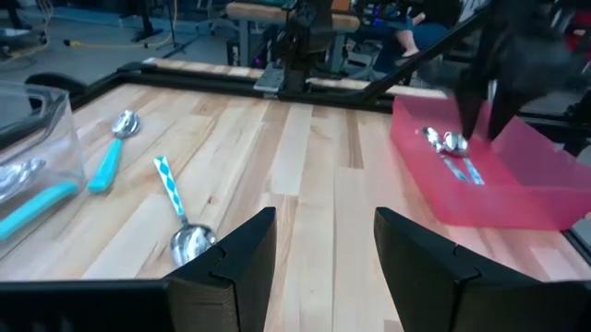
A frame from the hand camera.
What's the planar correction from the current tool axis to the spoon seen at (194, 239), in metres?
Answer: To line the gripper up with the spoon seen at (194, 239) in its own frame, it should move 0.110 m to the left and 0.106 m down.
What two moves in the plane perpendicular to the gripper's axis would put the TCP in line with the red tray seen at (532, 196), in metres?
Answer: To line the gripper up with the red tray seen at (532, 196) in its own frame, it should move 0.245 m to the right and 0.084 m down.
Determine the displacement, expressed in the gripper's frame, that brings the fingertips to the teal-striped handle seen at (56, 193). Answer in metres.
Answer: Shift 0.270 m to the left, 0.077 m down and 0.191 m forward.
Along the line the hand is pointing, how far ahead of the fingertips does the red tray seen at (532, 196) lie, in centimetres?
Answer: 19.8 cm in the pointing direction.
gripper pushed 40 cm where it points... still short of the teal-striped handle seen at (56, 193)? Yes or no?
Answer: No.
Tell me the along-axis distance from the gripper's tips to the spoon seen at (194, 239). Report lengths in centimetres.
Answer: Estimated 14.9 cm.
